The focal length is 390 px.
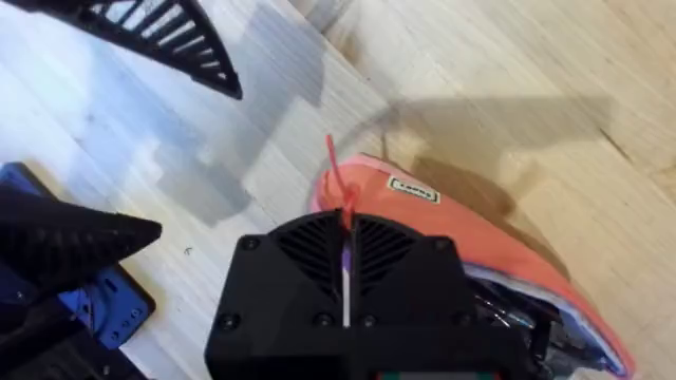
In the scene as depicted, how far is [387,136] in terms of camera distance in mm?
304

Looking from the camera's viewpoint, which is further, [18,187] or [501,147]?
[18,187]

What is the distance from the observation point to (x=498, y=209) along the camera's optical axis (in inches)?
11.70

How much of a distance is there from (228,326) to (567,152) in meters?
0.264

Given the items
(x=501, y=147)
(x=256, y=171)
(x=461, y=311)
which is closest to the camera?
(x=461, y=311)

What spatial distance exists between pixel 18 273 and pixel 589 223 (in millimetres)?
349

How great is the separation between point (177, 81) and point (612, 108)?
33.7 cm

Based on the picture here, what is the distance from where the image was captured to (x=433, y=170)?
302mm

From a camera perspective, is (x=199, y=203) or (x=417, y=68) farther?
(x=199, y=203)

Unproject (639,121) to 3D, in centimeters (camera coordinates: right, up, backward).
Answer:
(20.7, 4.4, -27.0)

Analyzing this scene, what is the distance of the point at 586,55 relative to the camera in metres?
0.269

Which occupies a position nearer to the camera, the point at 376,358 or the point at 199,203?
the point at 376,358

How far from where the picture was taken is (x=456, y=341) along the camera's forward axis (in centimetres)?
10.8

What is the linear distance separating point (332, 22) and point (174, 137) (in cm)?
16.8

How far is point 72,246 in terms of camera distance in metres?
0.192

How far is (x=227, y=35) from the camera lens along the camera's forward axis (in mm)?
316

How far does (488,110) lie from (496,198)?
0.222ft

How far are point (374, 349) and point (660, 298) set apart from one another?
0.290 metres

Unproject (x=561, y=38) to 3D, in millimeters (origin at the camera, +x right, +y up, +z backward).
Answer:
(153, 103, -271)

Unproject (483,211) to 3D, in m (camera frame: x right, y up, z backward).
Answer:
(0.109, -0.021, -0.300)

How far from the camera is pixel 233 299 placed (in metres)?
0.134

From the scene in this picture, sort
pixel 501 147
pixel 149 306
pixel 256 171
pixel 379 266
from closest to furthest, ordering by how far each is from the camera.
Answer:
1. pixel 379 266
2. pixel 501 147
3. pixel 256 171
4. pixel 149 306

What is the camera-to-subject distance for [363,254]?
0.163 m
